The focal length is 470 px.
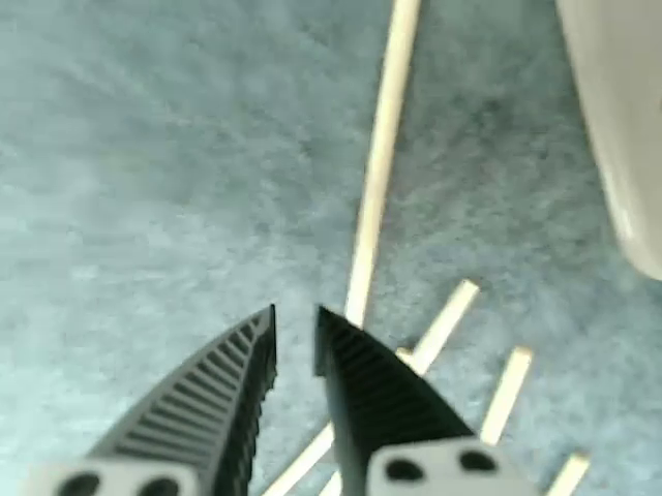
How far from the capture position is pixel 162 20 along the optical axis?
12.9cm

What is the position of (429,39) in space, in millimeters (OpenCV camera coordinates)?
(27, -55, 123)

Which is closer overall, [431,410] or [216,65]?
[431,410]

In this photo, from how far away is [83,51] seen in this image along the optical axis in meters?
0.135

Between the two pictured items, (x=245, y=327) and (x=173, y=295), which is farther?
(x=173, y=295)

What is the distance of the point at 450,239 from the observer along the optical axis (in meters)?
0.143

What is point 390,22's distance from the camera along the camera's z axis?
12.2 cm

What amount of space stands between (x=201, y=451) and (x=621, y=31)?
13.5cm

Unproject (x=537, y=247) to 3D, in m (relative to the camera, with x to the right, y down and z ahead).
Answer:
(0.063, 0.000, 0.141)

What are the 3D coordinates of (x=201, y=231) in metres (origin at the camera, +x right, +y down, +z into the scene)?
(-0.041, -0.005, 0.152)

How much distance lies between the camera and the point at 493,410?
0.537 feet

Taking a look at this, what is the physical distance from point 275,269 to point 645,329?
0.389ft

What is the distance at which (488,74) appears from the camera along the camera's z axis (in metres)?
0.126

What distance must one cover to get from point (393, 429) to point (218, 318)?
0.093 meters

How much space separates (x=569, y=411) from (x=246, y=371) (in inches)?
4.69

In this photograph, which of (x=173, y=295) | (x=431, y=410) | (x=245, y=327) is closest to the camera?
(x=431, y=410)

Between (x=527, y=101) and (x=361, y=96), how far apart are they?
0.147 feet

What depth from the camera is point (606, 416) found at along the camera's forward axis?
16.0 centimetres

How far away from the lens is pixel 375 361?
0.107 meters

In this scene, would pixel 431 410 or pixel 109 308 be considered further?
pixel 109 308

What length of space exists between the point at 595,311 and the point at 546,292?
0.054 feet

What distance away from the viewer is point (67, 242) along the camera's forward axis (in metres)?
0.158

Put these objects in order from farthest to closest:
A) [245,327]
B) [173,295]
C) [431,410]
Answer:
[173,295], [245,327], [431,410]
